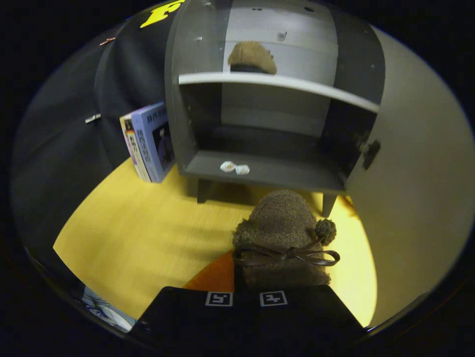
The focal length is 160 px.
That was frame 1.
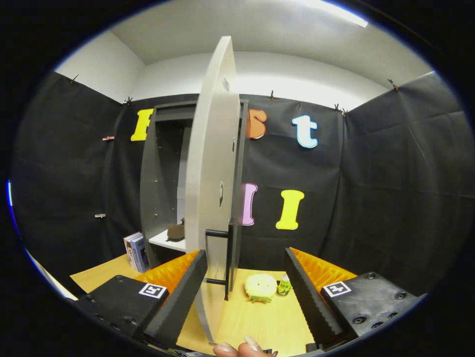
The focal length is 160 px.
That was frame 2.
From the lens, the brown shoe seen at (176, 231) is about 60.6 cm away.
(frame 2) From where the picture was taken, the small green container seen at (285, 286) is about 55.1 cm away.
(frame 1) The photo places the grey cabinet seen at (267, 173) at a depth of 29.9 cm.
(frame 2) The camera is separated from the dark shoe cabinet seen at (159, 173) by 65.6 cm.
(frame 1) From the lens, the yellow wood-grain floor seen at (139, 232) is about 30.2 cm away.
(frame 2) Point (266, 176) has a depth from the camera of 94.4 cm.
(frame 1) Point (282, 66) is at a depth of 35.8 cm.
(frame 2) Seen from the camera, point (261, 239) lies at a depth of 96.6 cm.
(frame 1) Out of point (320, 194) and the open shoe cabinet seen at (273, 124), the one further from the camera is the open shoe cabinet seen at (273, 124).
